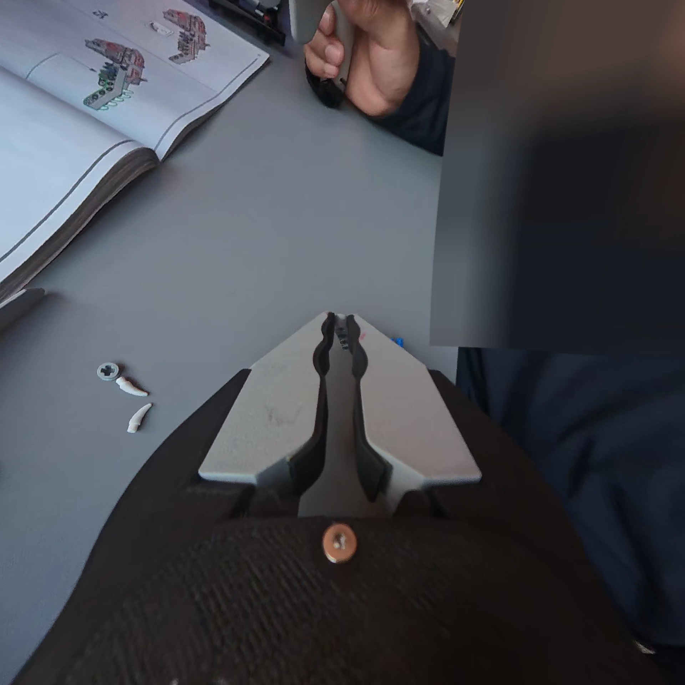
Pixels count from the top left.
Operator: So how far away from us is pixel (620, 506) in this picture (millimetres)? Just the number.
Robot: 209
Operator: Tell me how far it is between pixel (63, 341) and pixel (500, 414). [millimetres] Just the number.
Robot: 328
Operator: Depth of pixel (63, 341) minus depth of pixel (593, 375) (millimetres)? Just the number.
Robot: -113
